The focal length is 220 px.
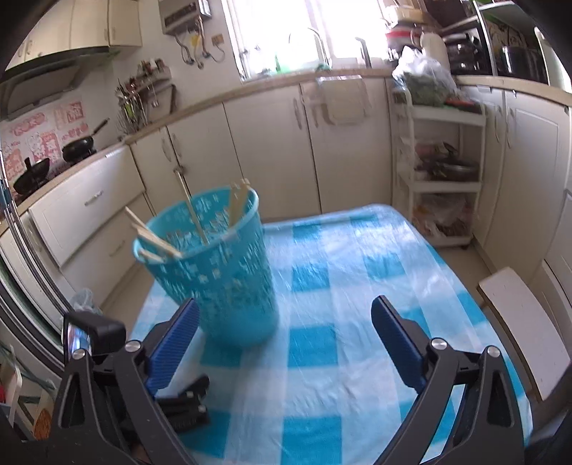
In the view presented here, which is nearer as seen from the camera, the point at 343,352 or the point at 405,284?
the point at 343,352

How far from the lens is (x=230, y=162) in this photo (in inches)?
40.99

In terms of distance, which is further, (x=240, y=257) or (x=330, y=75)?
(x=330, y=75)

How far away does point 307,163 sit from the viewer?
0.981 m

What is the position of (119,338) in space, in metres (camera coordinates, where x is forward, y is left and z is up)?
(0.112, 0.118, -0.070)

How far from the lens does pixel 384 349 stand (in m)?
0.201

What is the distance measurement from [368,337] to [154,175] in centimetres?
138.9

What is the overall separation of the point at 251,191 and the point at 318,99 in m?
0.720

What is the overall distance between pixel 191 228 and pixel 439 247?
0.999 meters

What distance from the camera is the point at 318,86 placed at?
0.681 m

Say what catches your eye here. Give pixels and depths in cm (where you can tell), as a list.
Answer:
- blue-and-white checked plastic tablecloth (358, 286): 28.4 cm
- white stool (522, 322)
- white shelf trolley (440, 154): 71.1 cm

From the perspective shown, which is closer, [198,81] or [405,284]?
[405,284]

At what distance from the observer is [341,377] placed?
188 millimetres

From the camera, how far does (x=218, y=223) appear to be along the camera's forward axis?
259 millimetres

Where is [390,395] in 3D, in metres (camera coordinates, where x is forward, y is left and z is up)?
(0.155, -0.102, -0.150)

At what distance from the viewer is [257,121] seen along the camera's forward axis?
897mm

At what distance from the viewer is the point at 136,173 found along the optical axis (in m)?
1.126

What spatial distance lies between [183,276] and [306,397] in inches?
6.48
